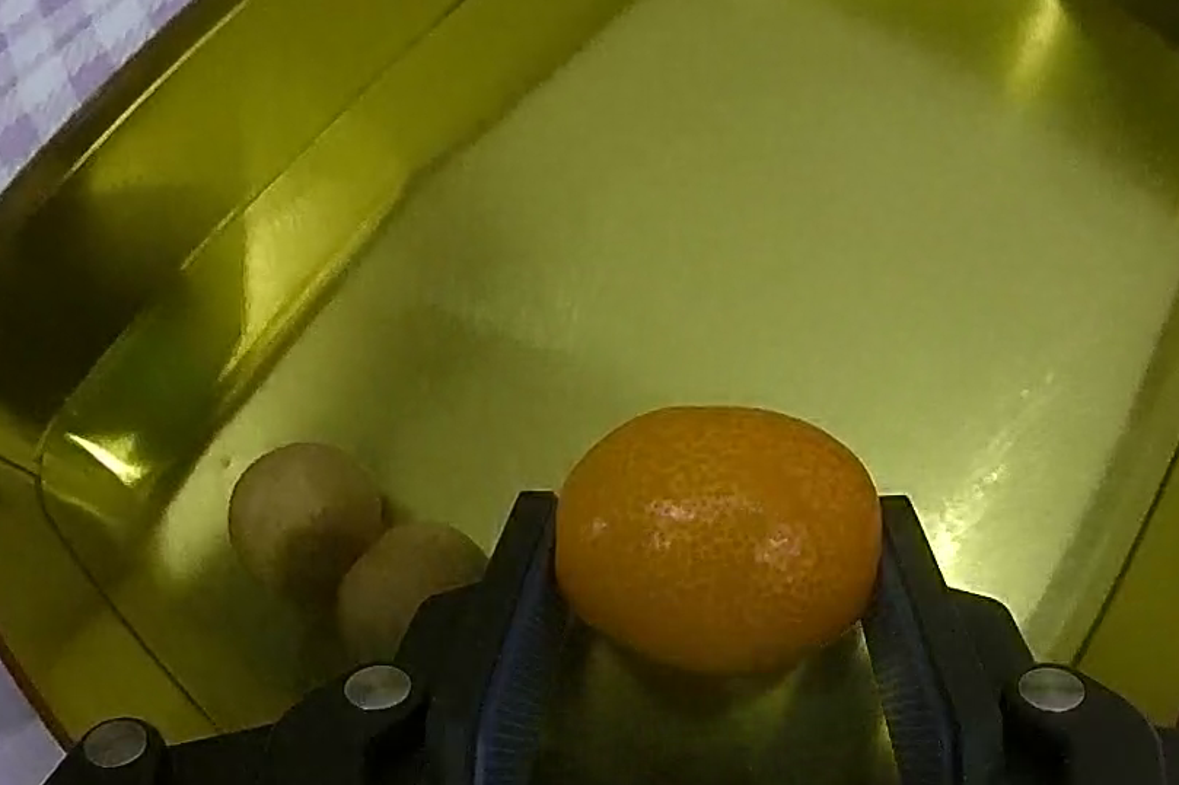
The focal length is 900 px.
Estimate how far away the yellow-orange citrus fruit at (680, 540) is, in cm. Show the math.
Actual size ≈ 4.0 cm
Edge pixels: (557, 540), (879, 540)
Apparent size = 879 - 557 = 322 px
Distance = focal length · actual size / apparent size = 900 · 4.0 / 322 = 11.2 cm
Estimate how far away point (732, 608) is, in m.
0.101
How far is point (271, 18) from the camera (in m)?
0.143
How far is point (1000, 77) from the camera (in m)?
0.184
